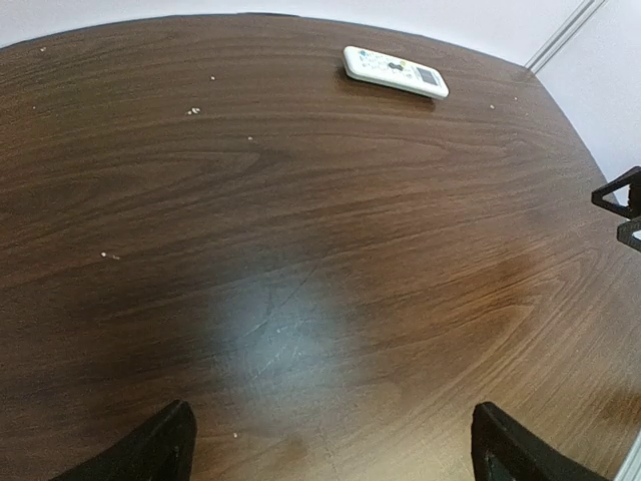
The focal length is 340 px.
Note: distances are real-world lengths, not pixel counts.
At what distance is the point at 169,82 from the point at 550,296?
43.8cm

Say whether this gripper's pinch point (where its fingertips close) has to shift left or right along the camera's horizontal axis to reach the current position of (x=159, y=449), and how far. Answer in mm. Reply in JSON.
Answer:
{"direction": "left", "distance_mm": 46}

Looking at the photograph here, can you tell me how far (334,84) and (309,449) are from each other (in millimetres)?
327

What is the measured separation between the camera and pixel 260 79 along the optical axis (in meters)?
0.293

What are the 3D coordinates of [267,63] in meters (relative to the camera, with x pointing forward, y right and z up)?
(0.307, -0.063, 0.192)

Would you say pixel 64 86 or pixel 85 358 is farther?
pixel 64 86

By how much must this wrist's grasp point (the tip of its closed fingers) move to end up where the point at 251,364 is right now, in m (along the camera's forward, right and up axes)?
(0.099, -0.048, -0.016)

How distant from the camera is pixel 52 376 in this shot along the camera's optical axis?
0.475 ft

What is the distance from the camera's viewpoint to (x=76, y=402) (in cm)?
14.5

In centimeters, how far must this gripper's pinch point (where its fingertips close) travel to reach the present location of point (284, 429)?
10.8

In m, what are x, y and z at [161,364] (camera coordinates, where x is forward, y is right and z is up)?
(0.174, -0.099, -0.067)

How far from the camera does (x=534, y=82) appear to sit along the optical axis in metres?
0.586

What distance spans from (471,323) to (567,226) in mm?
256

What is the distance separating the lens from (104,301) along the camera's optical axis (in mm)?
175

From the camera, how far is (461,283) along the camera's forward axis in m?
0.272

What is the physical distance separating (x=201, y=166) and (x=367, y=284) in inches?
5.90

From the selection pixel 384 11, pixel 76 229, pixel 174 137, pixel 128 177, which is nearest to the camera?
pixel 76 229

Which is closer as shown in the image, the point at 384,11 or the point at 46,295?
the point at 46,295

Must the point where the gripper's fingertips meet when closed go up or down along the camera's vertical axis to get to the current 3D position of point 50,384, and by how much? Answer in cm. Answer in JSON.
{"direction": "down", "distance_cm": 2.6}

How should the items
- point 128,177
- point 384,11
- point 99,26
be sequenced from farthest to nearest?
point 384,11
point 99,26
point 128,177

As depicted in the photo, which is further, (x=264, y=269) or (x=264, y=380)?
(x=264, y=269)

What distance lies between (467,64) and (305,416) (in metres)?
0.558

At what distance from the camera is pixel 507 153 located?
1.281 ft

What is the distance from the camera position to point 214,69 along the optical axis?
280 millimetres

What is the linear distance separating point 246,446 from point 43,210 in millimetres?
210

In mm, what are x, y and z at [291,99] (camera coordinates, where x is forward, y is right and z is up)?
(294, -35, 142)

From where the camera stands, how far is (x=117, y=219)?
0.197m
